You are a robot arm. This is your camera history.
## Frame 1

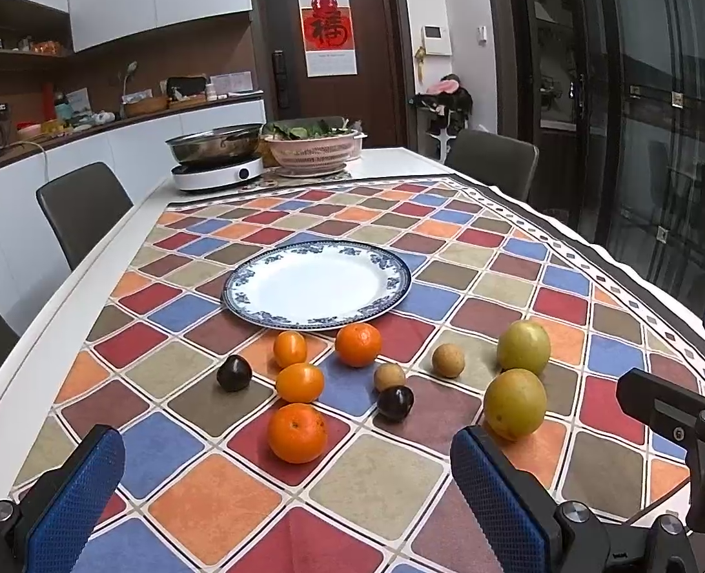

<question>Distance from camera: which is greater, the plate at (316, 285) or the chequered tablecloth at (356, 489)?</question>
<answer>The plate</answer>
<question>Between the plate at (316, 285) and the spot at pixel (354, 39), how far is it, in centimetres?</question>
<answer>About 241.6 cm</answer>
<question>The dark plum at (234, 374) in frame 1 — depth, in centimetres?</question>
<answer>About 30.3 cm</answer>
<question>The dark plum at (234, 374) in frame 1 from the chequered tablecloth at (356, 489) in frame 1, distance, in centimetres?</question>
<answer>About 13.7 cm</answer>
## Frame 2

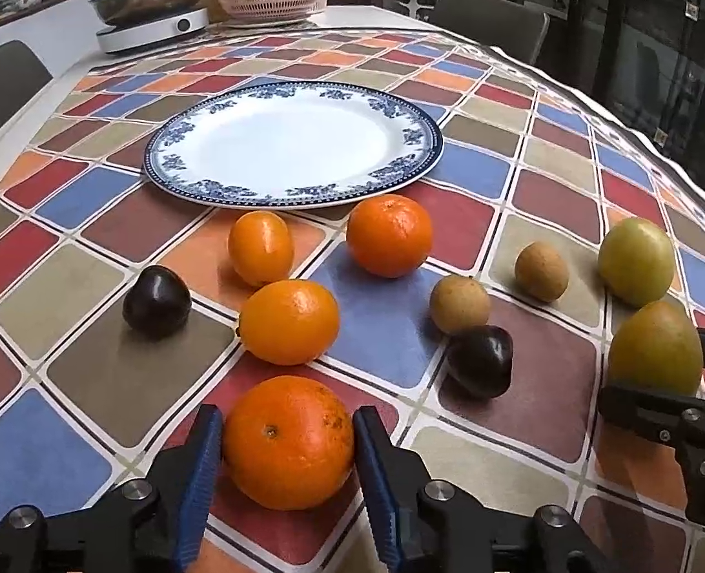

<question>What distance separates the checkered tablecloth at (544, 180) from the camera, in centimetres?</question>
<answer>About 27.1 cm</answer>
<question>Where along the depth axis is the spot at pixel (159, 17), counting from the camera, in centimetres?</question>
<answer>About 58.5 cm</answer>
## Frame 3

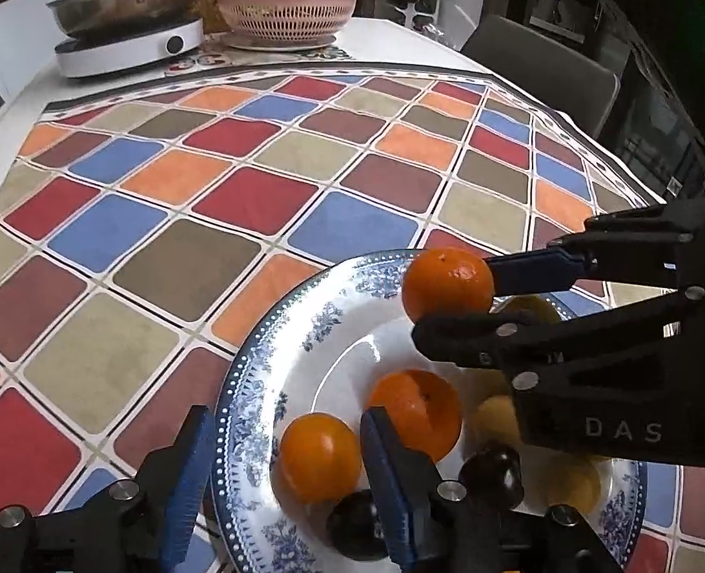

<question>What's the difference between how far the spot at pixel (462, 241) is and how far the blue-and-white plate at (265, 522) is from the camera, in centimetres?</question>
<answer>About 14.1 cm</answer>
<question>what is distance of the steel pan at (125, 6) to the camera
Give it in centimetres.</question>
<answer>About 37.7 cm</answer>
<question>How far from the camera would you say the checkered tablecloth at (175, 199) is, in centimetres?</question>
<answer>About 25.4 cm</answer>
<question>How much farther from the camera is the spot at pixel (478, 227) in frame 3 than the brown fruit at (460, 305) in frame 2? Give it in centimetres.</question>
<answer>12.6 cm</answer>
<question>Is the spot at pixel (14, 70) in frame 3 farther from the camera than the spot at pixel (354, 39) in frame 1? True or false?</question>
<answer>False</answer>
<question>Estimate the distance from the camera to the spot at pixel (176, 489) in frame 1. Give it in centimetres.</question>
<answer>About 22.1 cm</answer>
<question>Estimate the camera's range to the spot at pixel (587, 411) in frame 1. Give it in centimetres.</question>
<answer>About 27.5 cm</answer>
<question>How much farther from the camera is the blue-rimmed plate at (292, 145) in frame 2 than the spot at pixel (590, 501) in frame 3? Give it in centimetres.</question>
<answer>14.1 cm</answer>
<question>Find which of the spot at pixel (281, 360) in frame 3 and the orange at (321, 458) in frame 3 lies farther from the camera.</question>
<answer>The spot at pixel (281, 360) in frame 3</answer>
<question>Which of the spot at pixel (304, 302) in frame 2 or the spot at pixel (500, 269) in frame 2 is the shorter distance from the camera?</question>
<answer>The spot at pixel (304, 302) in frame 2</answer>
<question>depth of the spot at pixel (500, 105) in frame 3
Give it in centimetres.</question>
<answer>About 50.0 cm</answer>
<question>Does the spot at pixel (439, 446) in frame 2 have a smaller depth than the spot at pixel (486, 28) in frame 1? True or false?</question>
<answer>True</answer>
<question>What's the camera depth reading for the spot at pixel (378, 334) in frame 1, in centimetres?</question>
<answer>About 33.4 cm</answer>
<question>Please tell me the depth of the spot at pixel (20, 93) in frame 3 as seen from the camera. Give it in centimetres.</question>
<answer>About 43.1 cm</answer>
